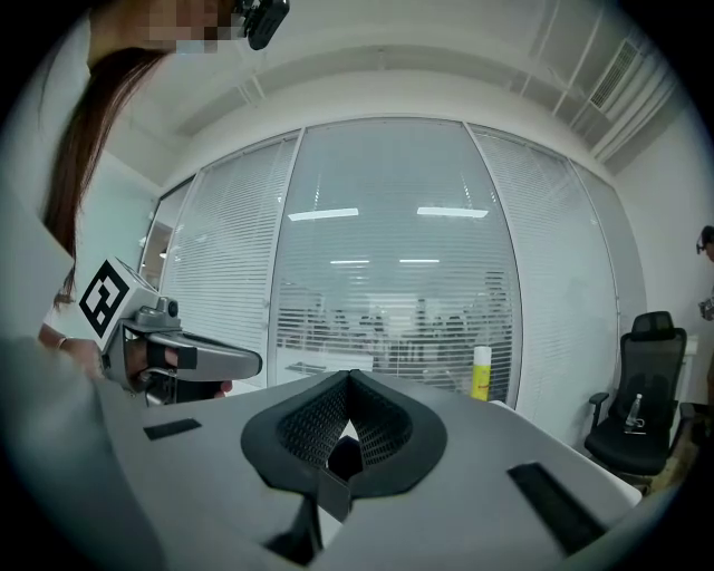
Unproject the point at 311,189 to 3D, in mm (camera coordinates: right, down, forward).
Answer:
(-222, -478, 763)

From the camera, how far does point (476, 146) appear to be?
681 mm

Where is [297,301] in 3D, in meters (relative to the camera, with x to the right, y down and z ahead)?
(-0.241, 0.071, 0.666)

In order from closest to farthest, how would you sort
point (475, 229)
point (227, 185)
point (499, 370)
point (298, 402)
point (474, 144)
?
point (298, 402), point (499, 370), point (475, 229), point (474, 144), point (227, 185)

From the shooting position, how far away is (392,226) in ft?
2.187

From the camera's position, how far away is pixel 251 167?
2.914 ft

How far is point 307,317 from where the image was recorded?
2.127 ft

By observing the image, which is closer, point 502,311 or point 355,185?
point 502,311

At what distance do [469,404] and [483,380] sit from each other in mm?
529

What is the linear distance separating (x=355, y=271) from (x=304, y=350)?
0.374 m

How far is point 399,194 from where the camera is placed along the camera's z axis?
69.1 centimetres

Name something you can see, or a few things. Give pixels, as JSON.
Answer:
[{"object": "holder", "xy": [344, 455]}]

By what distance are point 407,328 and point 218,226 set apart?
1.164 meters

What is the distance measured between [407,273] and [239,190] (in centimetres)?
111.2

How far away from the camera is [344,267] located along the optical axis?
2.181ft

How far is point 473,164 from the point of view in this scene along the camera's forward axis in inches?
26.26

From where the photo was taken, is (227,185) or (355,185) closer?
(355,185)

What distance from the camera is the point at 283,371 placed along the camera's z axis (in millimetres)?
619
